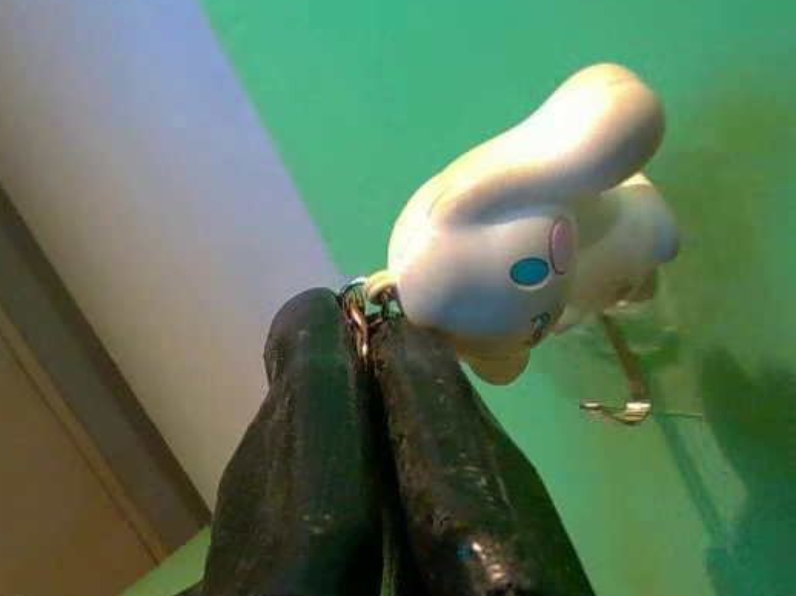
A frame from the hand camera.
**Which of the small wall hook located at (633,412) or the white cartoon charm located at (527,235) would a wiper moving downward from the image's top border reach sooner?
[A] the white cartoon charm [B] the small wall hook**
[A]

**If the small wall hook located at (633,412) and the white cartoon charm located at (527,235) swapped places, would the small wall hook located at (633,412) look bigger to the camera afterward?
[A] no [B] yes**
[B]

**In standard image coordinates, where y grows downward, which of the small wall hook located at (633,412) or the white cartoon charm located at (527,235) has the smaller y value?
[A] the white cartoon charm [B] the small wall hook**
[A]

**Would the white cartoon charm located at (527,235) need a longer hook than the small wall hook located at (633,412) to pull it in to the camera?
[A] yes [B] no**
[B]

